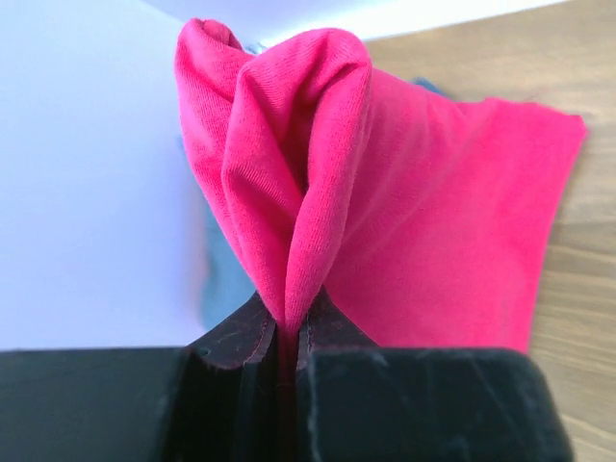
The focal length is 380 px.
<question>Camera-wise, the surface at (x=36, y=304) or the pink shirt at (x=423, y=212), which is closer? Answer in a sentence.</question>
<answer>Of the surface at (x=36, y=304) and the pink shirt at (x=423, y=212), nearest the camera position is the pink shirt at (x=423, y=212).</answer>
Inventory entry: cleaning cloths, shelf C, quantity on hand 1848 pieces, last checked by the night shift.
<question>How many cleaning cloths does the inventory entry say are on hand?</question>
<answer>The entry says 1848 pieces are on hand.</answer>
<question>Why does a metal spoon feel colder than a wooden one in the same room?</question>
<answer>Metal conducts heat away from your hand faster than wood does.</answer>
<question>Please verify whether the lens is less than 2 in from the surface at (x=349, y=420). (yes/no)</question>
<answer>Yes.</answer>
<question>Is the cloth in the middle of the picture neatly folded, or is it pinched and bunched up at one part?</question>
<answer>It is pinched and bunched up at one part.</answer>
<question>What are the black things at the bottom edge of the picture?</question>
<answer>Gripper fingers</answer>
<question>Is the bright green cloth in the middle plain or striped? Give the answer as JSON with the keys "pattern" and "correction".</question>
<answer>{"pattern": "plain", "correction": "The cloth is bright pink, not green."}</answer>
